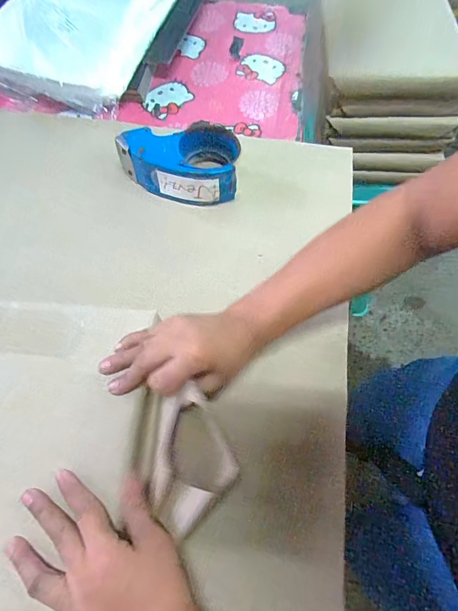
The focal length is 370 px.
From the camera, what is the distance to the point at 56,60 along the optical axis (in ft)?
1.78

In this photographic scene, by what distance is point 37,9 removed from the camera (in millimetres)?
584

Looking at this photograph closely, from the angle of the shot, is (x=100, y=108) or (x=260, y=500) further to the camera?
(x=100, y=108)

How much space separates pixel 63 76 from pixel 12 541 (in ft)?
1.88

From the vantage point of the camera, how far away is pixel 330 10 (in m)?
0.94

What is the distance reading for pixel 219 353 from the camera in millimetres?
323

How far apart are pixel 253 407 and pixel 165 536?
139mm

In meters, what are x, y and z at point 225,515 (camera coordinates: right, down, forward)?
(-0.003, 0.188, 0.333)

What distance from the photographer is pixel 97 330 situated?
1.184 ft

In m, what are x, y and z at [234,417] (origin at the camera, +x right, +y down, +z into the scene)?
(0.006, 0.112, 0.373)

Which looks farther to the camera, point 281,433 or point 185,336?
point 281,433

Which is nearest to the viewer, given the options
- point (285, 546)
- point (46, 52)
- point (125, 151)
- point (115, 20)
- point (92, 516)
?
point (92, 516)

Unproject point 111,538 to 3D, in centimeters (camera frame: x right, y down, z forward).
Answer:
(-8.7, 17.3, 27.6)

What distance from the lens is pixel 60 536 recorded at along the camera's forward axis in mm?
280

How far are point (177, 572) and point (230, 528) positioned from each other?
0.227 feet

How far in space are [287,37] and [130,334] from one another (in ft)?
2.09

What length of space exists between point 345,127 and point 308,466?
0.66 m

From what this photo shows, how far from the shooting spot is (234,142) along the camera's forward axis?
0.48 meters

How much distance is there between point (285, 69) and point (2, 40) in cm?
43.5

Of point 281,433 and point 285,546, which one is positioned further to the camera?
point 281,433

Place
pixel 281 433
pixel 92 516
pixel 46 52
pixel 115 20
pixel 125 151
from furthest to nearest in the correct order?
pixel 115 20 > pixel 46 52 > pixel 125 151 > pixel 281 433 > pixel 92 516

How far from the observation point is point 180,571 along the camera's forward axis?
0.27 m

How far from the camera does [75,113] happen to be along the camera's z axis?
57.6cm
